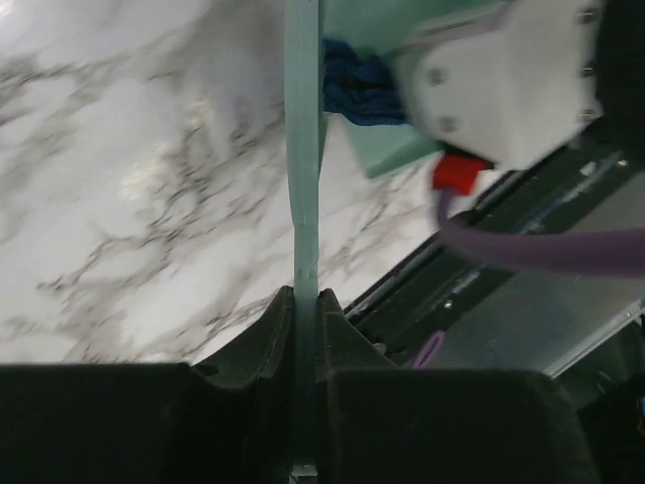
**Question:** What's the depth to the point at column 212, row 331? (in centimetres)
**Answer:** 33

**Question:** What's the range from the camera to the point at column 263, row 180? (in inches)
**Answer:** 11

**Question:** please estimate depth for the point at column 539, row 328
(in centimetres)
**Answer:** 60

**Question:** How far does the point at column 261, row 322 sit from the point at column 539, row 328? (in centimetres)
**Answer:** 62

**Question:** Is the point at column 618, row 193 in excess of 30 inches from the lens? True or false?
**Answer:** false

